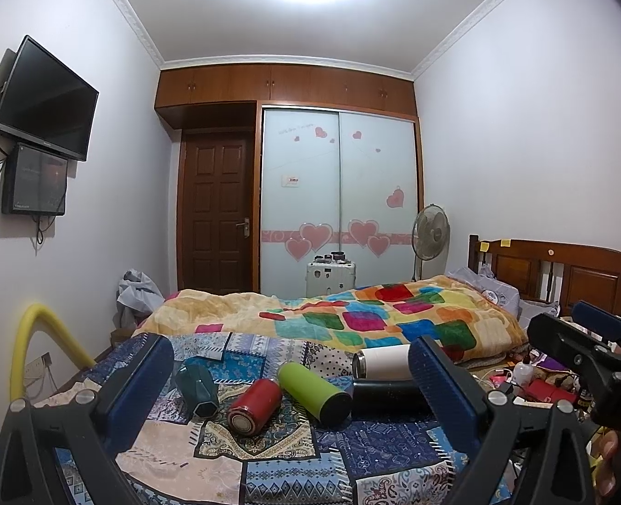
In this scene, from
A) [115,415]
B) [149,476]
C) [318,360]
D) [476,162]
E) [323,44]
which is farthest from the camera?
[323,44]

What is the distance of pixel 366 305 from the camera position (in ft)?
3.951

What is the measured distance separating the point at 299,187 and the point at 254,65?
1297 millimetres

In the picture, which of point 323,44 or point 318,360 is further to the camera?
point 323,44

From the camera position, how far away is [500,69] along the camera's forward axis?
48.24 inches

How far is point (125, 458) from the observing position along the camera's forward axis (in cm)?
24.4

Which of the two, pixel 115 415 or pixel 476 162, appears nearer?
pixel 115 415

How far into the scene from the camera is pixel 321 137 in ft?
7.864

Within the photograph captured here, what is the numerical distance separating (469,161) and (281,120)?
1629mm

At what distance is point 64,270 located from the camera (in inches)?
42.17

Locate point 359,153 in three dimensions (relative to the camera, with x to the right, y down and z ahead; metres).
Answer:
(0.450, -0.902, 2.439)

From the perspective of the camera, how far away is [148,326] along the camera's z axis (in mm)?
825

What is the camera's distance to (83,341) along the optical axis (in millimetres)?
1182

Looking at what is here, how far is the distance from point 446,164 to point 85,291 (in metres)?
2.776

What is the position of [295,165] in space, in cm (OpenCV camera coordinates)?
(-12.6, -76.0, 238.9)

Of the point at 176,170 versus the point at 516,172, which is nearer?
the point at 516,172

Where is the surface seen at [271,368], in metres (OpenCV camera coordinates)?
(-0.103, 0.316, 0.717)

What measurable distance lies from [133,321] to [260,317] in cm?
138.0

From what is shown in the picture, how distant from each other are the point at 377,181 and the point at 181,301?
2.028 meters

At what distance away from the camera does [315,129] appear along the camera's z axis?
2.387 m

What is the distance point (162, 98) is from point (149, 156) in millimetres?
593

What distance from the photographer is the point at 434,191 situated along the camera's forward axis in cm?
232.5

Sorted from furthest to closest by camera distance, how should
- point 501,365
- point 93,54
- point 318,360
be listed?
point 93,54 > point 501,365 > point 318,360
